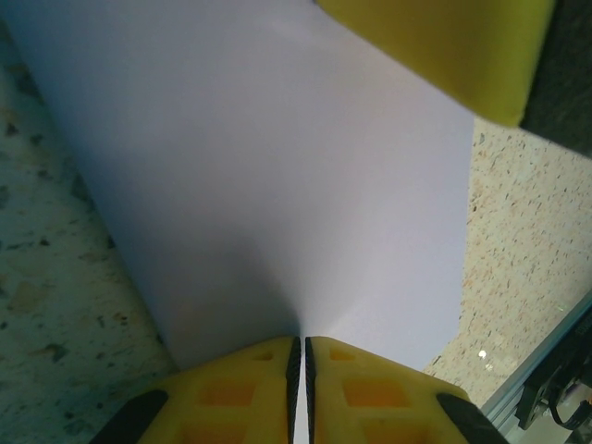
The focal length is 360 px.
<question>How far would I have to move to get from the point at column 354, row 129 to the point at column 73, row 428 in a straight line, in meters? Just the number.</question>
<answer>0.079</answer>
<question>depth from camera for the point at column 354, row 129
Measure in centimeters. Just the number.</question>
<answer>7.8</answer>
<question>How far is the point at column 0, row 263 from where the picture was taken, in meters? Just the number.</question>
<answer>0.048</answer>
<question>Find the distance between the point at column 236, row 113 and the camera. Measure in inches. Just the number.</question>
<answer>2.4</answer>
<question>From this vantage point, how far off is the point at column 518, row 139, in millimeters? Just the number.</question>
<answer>124</answer>
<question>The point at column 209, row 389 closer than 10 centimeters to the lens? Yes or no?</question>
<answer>yes</answer>
